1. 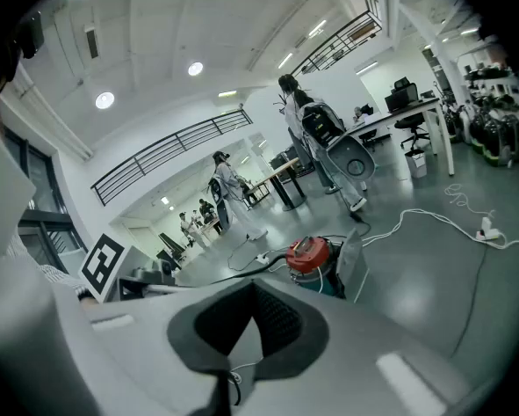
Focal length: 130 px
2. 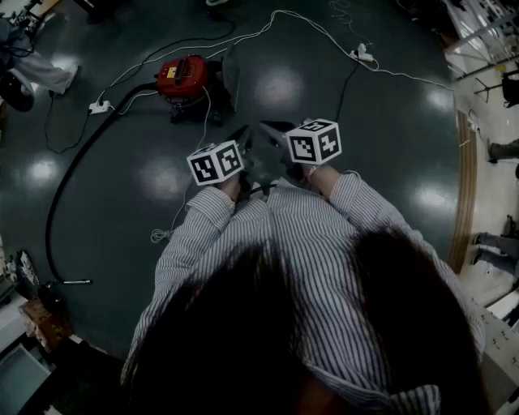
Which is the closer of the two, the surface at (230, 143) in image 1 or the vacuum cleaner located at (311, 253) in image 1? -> The vacuum cleaner located at (311, 253) in image 1
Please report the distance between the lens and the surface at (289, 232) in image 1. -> About 5.9 feet
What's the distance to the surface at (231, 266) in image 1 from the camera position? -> About 6.2 feet
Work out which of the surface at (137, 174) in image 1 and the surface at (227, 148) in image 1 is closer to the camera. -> The surface at (137, 174) in image 1
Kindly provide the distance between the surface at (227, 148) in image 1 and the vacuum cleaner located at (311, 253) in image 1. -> About 16.0 feet
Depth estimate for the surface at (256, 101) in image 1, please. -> About 14.0 feet
